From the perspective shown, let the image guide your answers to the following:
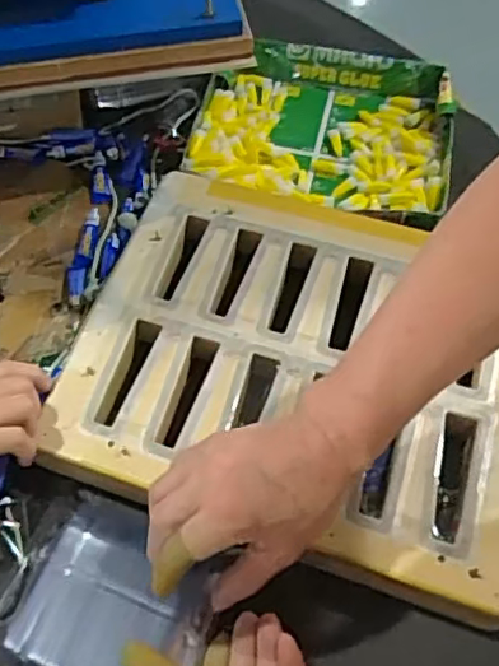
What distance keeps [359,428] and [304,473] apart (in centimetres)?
4.1

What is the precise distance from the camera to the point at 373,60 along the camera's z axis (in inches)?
29.89

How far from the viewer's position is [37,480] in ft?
1.790

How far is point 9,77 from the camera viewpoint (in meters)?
0.605

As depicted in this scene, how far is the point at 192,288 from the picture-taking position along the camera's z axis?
0.604m

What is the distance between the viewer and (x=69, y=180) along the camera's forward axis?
0.710m

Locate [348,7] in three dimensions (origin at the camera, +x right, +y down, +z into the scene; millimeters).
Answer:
(294, -961, 2071)

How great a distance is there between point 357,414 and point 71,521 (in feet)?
0.735

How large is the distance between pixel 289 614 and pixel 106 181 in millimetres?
409

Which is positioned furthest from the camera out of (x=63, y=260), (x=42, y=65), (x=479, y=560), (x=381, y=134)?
(x=381, y=134)

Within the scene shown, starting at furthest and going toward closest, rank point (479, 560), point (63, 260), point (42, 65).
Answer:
point (63, 260) → point (42, 65) → point (479, 560)

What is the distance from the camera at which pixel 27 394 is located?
516mm

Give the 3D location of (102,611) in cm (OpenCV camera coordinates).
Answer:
(-9.6, 17.7, 49.2)

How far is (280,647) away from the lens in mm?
481

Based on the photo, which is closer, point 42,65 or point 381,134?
point 42,65

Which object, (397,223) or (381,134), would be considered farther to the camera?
(381,134)

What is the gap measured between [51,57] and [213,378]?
0.313m

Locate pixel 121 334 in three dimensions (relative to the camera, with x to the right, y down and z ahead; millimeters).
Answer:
(-103, 0, 581)

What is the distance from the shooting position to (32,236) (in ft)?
2.178

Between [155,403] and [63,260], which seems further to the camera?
[63,260]

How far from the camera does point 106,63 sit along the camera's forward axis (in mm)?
616

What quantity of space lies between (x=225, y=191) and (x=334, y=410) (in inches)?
11.18

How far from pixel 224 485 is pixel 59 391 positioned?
0.180 meters
